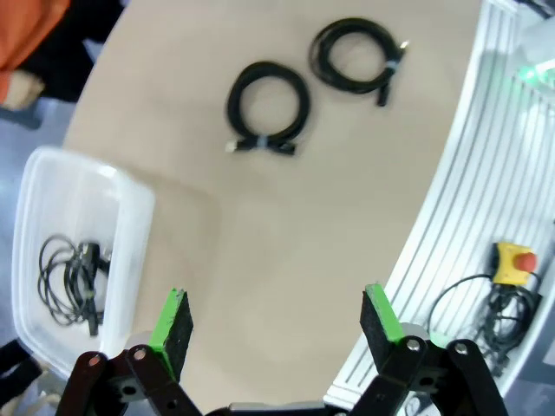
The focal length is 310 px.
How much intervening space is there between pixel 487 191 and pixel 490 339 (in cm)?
31.2

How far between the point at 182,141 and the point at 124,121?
0.383ft

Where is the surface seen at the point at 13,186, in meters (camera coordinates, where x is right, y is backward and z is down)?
(-1.705, -1.527, -0.180)

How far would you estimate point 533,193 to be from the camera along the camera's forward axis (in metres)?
0.52

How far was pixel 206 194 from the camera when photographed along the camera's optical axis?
45.0 cm

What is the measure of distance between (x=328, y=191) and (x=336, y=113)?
11.1cm

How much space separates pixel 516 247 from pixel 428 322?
23.4 centimetres

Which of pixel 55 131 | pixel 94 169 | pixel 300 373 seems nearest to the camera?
pixel 94 169

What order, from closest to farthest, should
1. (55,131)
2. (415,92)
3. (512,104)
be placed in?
(415,92) → (512,104) → (55,131)

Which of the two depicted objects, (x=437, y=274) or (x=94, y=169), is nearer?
(x=94, y=169)

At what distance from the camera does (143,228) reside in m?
0.43

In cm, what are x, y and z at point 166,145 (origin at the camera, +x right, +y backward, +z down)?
(-16.7, -45.4, -10.6)

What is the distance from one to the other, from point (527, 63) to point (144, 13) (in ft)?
2.67

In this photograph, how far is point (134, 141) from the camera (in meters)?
0.46

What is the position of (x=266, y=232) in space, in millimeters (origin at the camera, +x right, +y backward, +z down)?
(-13, -443, 26)

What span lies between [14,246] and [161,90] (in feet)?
1.14

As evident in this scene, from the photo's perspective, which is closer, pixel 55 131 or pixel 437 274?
pixel 437 274

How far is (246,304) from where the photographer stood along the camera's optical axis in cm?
45.3

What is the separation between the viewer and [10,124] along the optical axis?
1.51 m

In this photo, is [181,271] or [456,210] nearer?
[181,271]

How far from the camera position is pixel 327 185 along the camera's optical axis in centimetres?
43.1

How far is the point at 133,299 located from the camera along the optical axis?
45.0 centimetres

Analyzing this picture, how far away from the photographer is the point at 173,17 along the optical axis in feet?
1.45
